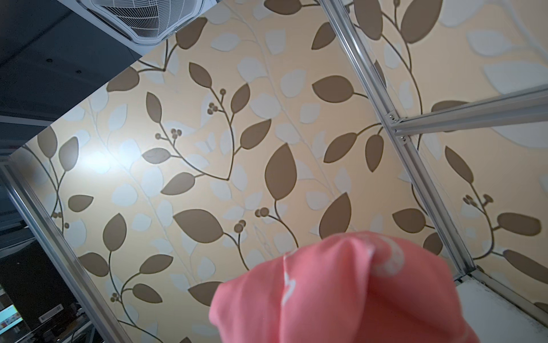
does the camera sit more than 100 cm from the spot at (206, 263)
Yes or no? no
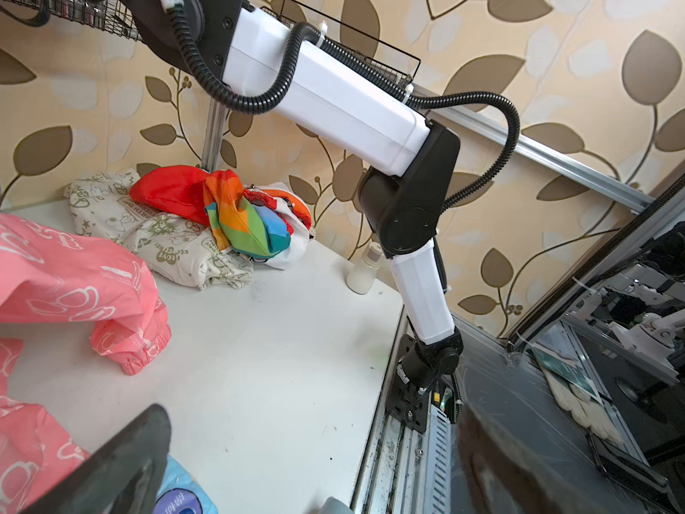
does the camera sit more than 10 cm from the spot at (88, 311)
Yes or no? yes
